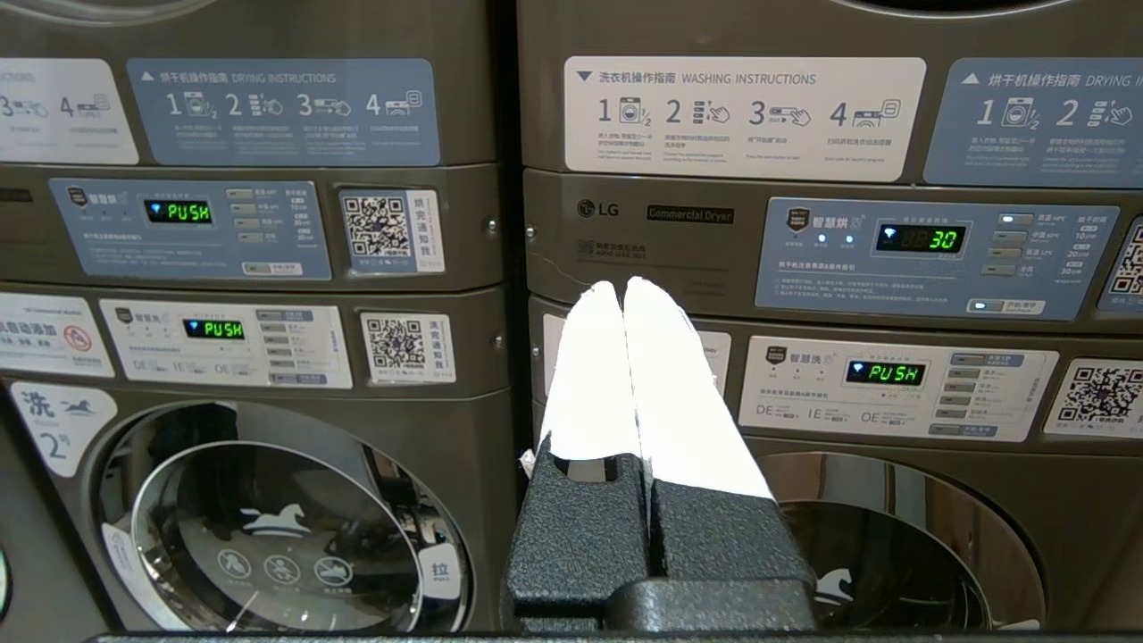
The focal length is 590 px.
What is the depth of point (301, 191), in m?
0.575
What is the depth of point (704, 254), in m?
0.536
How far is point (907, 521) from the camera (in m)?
0.650
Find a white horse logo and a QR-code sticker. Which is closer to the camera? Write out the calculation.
White horse logo: pixel (271, 523), depth ≈ 80.0 cm
QR-code sticker: pixel (406, 336), depth ≈ 64.9 cm
Depths: 64.9 < 80.0
Closer: QR-code sticker
